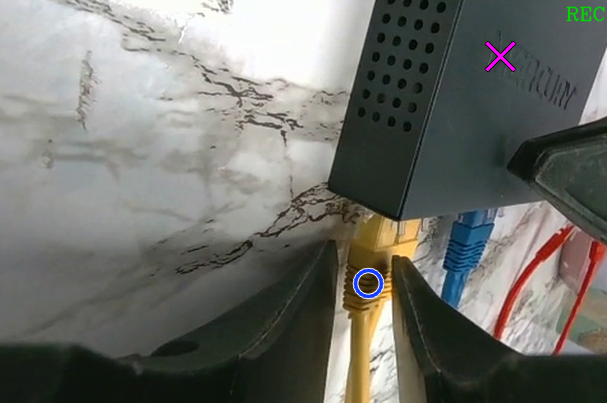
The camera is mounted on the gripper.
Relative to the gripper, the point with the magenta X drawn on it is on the right.
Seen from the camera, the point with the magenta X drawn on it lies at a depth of 6 inches.
